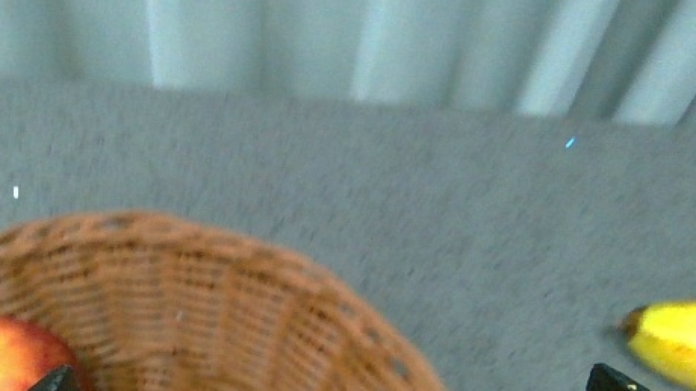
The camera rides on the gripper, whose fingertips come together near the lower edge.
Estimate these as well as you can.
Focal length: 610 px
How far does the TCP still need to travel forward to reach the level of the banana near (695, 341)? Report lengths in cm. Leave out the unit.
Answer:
13.0
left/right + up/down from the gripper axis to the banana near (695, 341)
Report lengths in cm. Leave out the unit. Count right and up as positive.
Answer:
(17.9, -9.8)
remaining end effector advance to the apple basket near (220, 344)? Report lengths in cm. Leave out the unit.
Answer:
11.7
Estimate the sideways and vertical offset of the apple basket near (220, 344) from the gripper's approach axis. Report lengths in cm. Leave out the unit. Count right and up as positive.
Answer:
(-2.9, -8.8)
